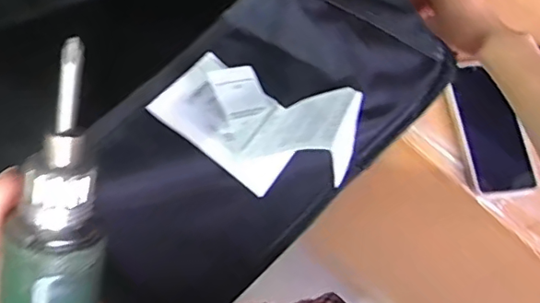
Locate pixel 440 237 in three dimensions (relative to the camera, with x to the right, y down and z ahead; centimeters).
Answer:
(23.2, 11.9, 80.7)

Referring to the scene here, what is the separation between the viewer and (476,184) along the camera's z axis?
677 millimetres

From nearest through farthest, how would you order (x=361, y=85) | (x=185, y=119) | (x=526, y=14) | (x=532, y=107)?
(x=185, y=119)
(x=361, y=85)
(x=532, y=107)
(x=526, y=14)

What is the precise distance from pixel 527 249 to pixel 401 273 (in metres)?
0.357

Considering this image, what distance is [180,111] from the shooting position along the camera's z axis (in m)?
0.263

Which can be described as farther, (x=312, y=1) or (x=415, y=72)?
(x=415, y=72)

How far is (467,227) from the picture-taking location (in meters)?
0.739

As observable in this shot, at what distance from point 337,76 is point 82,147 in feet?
0.622

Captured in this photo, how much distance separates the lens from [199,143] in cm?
25.6

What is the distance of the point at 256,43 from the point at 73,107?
0.535 ft

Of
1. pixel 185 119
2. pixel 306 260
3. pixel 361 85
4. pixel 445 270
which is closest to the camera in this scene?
pixel 185 119

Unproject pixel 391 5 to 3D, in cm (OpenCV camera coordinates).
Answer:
(8.4, -10.5, 39.9)

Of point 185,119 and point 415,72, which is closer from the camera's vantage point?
point 185,119

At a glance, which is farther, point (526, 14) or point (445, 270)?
point (445, 270)

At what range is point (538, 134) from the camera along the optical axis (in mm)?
527

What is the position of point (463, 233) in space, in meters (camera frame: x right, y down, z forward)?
(0.247, 0.106, 0.758)

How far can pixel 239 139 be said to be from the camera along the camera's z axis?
268 millimetres

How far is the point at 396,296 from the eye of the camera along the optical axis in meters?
1.152

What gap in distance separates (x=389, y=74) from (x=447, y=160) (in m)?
0.356

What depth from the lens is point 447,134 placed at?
0.688 meters

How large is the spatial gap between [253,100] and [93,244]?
0.403 ft

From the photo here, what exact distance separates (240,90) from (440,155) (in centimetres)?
45.5

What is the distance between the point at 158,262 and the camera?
283 mm
